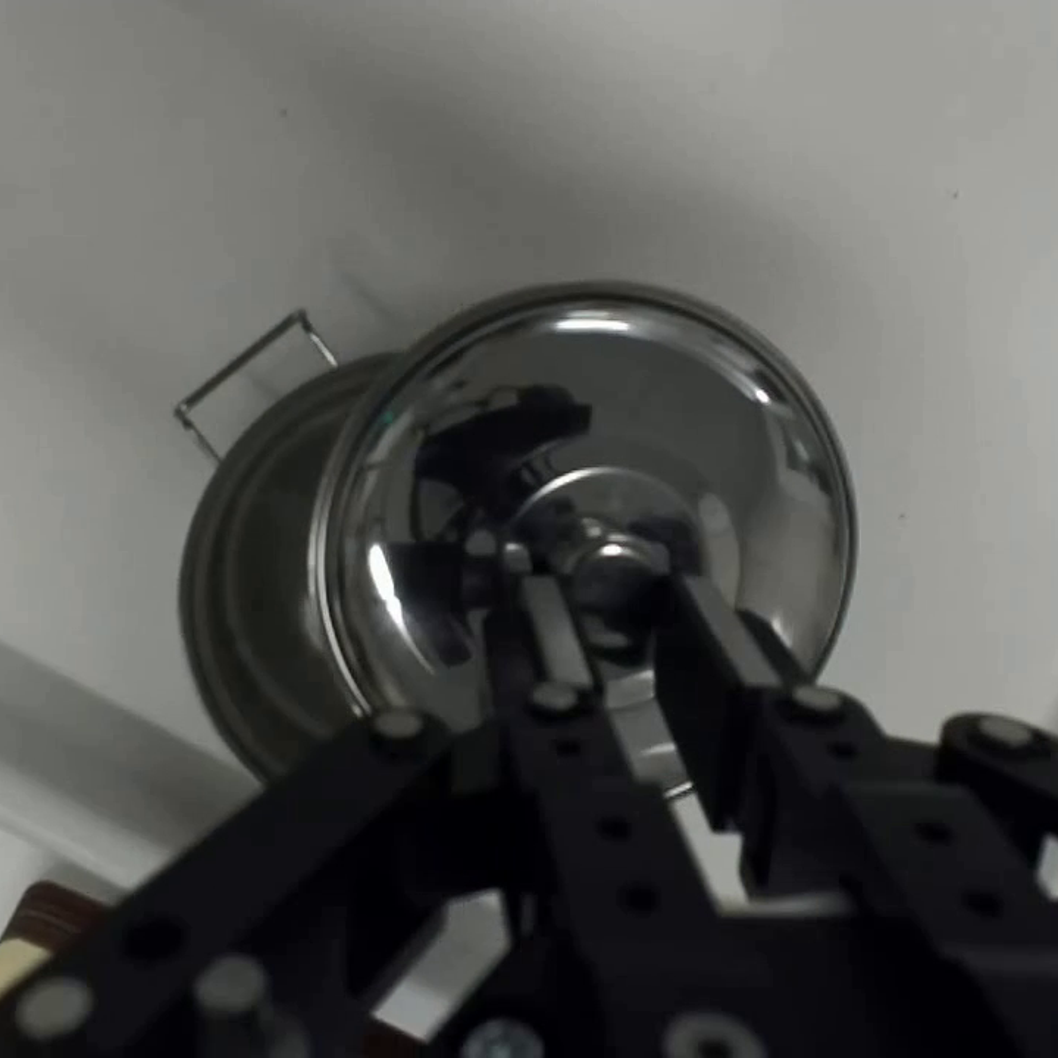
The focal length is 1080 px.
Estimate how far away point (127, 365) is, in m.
0.238
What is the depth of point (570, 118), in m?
0.245
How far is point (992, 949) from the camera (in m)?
0.083
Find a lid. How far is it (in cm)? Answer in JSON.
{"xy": [595, 428], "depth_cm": 18.5}
